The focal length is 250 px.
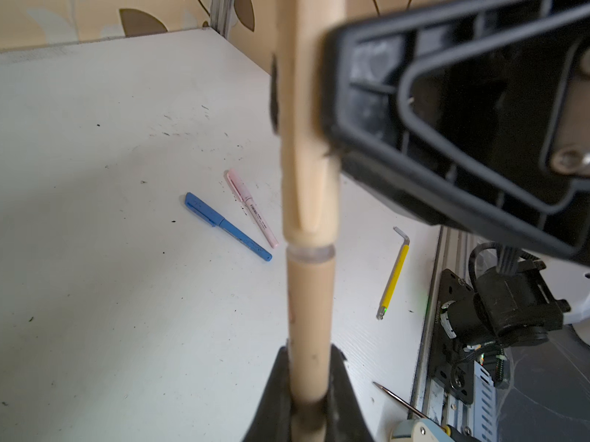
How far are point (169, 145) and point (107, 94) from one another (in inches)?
4.77

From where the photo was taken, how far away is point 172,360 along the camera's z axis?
24.7 cm

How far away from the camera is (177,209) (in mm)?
332

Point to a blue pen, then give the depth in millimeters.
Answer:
(241, 237), 334 millimeters

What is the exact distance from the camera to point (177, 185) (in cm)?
35.1

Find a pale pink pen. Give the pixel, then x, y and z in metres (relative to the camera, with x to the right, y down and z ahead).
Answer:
(258, 218), at (-0.052, -0.004, 0.363)

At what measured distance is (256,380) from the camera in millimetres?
262

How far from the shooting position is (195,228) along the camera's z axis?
0.33m

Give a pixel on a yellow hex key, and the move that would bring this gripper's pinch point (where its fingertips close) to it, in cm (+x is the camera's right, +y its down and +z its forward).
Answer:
(392, 276), offset (15.9, 3.6, 31.1)

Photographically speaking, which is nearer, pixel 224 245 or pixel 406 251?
pixel 224 245

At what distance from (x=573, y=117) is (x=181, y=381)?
11.93 inches

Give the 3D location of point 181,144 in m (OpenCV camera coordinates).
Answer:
(-0.173, -0.109, 0.390)

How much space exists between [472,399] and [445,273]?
184mm

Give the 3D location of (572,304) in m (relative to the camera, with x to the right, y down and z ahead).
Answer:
(0.307, 0.086, 0.254)

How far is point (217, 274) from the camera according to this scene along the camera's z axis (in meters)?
0.30

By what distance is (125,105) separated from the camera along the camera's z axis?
1.286ft

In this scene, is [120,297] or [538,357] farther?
[538,357]

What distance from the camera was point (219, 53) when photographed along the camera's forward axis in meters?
0.57

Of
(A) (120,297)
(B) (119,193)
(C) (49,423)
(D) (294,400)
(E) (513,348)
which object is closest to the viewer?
(D) (294,400)

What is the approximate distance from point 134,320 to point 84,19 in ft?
1.63
